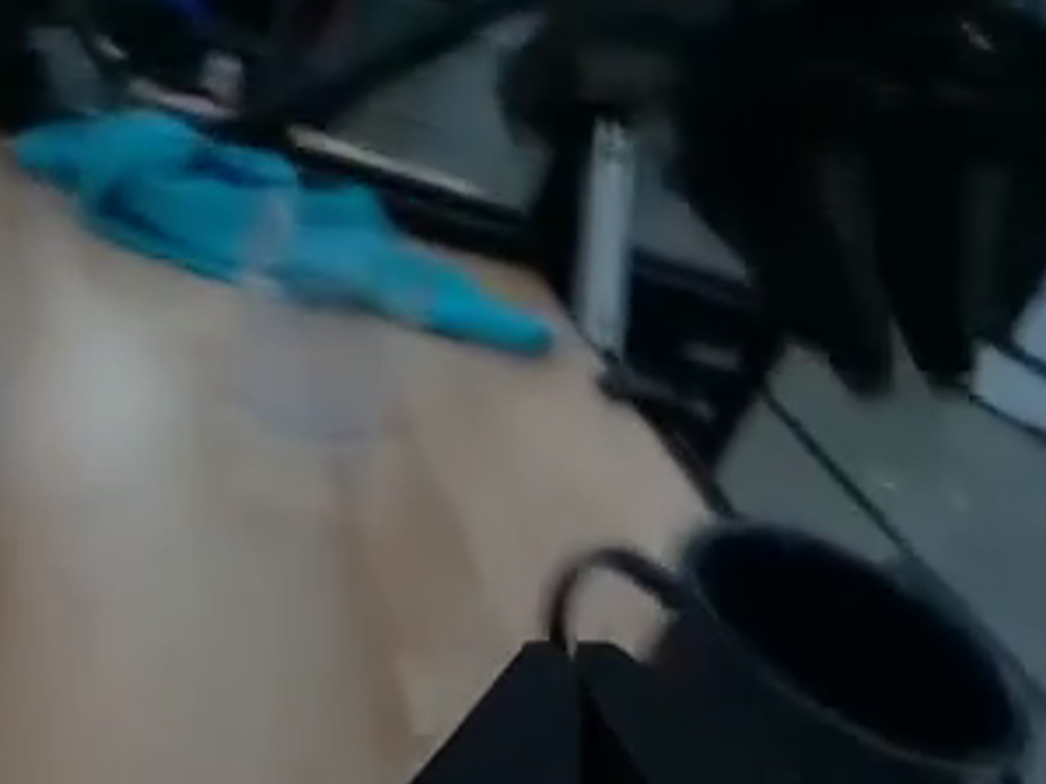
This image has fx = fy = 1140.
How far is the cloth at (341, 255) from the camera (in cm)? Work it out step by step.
Actual span ≈ 31.0 cm
Edge pixels: (27, 134), (549, 335)
Apparent span = √((549 − 27)² + (335 − 134)²) = 559 px
Depth = focal length × actual span ÷ apparent span = 1140 × 31.0 ÷ 559 = 63.2 cm
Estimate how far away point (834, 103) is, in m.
0.27
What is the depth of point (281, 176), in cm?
65.9
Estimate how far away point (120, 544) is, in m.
0.37
